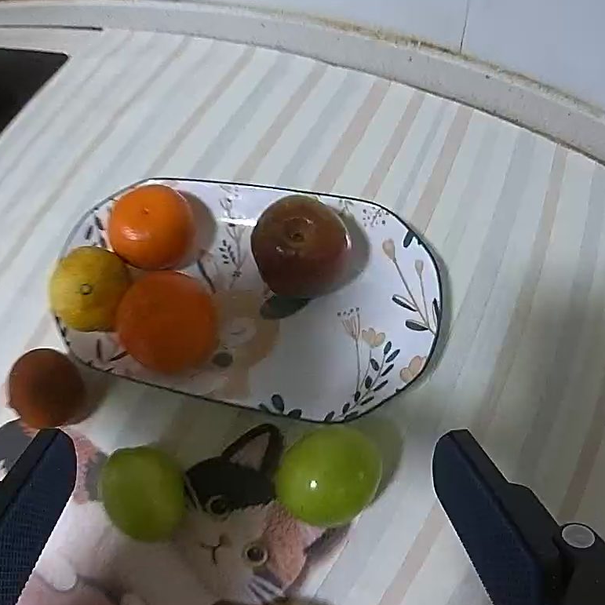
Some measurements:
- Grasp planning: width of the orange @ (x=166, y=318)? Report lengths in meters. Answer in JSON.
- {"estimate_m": 0.062}
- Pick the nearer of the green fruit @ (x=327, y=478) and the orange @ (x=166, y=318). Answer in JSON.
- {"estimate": "green fruit"}
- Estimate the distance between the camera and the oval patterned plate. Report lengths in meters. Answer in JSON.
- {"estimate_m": 0.308}
